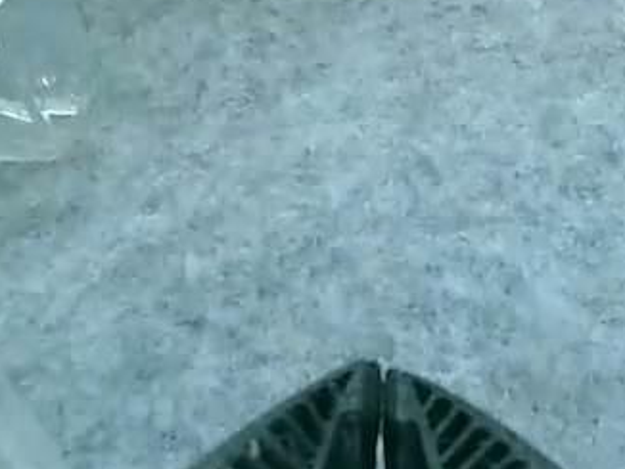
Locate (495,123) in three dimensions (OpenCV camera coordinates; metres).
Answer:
(0.043, -0.026, 0.199)

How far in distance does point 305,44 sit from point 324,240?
6.0 cm

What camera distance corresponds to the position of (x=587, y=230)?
0.18m

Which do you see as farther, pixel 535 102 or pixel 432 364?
pixel 535 102

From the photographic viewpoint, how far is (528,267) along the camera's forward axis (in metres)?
0.18

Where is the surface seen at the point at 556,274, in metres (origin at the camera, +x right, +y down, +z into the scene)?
(0.051, 0.008, 0.175)

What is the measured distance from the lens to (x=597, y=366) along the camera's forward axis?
0.533 feet

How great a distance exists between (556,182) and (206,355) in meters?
0.08

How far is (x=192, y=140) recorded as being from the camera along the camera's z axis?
209mm

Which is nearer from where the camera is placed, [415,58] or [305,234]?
[305,234]

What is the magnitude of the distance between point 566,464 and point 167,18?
0.15m

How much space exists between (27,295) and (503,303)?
0.10m

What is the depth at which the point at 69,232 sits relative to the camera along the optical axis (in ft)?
0.65

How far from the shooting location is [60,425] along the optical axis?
0.17 m

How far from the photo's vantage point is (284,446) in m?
0.10

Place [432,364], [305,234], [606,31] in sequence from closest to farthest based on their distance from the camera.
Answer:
[432,364] < [305,234] < [606,31]

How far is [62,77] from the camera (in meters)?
0.23

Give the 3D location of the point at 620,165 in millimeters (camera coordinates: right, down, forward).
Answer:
(69, -16, 187)

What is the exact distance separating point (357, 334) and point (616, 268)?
0.182ft

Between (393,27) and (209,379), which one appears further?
(393,27)

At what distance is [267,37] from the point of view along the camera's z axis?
0.22m

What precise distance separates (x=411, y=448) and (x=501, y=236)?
0.08m

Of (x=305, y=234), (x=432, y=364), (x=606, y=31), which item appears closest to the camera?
(x=432, y=364)
